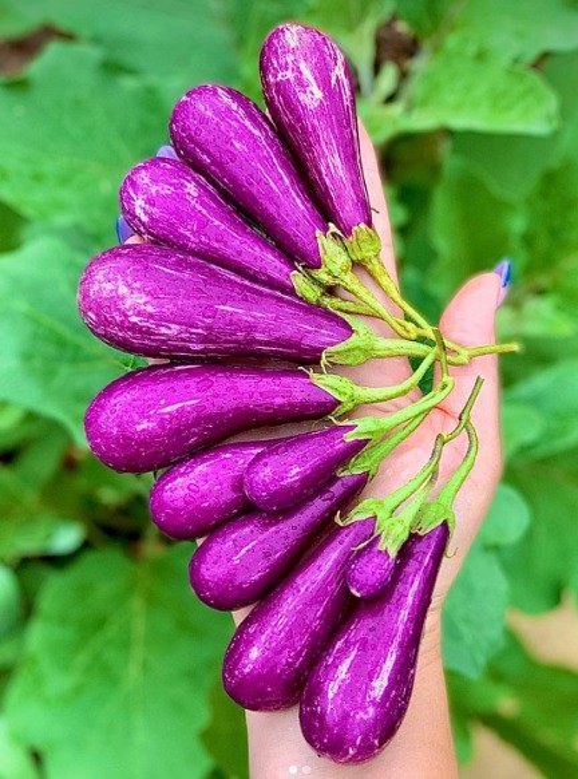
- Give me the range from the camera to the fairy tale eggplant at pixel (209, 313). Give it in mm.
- About 417 millimetres.
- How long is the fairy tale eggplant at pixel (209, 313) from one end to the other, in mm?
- About 95 millimetres.
